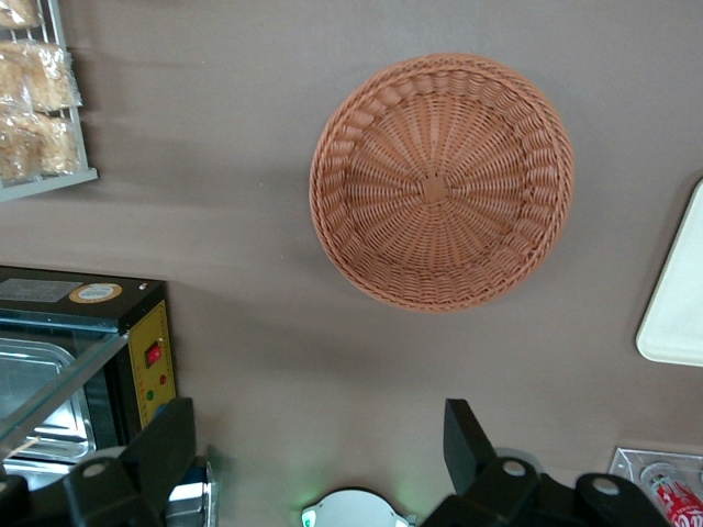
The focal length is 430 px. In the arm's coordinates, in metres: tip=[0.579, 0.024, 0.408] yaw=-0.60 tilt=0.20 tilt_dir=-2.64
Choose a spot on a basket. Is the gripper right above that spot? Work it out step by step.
Basket: pixel (443, 170)
Spot straight below the gripper: (371, 204)
Offset right in the image ≈ 0.086 m
Offset up in the image ≈ 0.042 m
Image right, in the arm's axes = (cos(yaw), sin(yaw)) = (cos(-0.60), sin(-0.60)) = (0.825, -0.565)
Image up, in the arm's axes = (-sin(yaw), cos(yaw)) = (0.565, 0.825)
Move = offset right * image right + offset up * image up = 0.086 * (0.825, -0.565) + 0.042 * (0.565, 0.825) = (0.095, -0.014) m
Goal = tip + move = (0.579, 0.024) + (0.095, -0.014) = (0.674, 0.010) m
Distance to move = sqrt(0.095^2 + (-0.014)^2) = 0.096 m
Lined up (within 0.02 m)? 0.096 >= 0.02, so no
